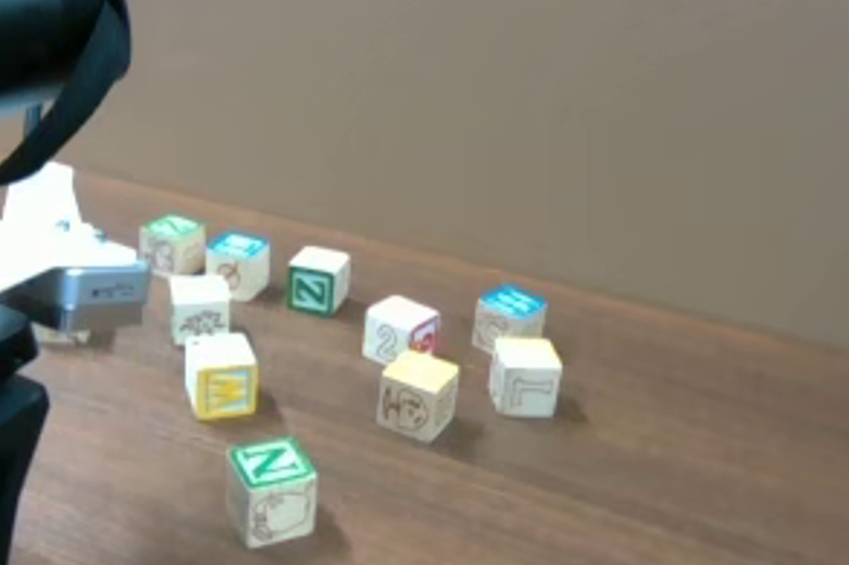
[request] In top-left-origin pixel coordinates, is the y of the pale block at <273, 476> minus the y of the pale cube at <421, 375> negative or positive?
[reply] positive
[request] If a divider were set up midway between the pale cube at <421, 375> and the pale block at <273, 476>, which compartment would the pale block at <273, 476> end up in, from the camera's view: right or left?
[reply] left
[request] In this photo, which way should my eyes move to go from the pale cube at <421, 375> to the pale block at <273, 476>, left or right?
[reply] left
